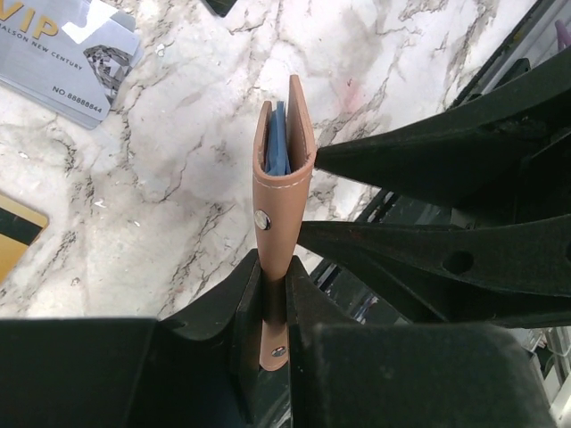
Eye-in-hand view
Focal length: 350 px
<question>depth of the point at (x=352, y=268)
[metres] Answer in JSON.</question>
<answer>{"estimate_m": 0.164}</answer>
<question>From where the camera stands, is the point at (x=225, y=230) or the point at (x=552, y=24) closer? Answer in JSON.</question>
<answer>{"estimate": "point at (x=225, y=230)"}</answer>
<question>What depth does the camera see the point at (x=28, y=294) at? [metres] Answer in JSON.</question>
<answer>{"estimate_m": 0.206}</answer>
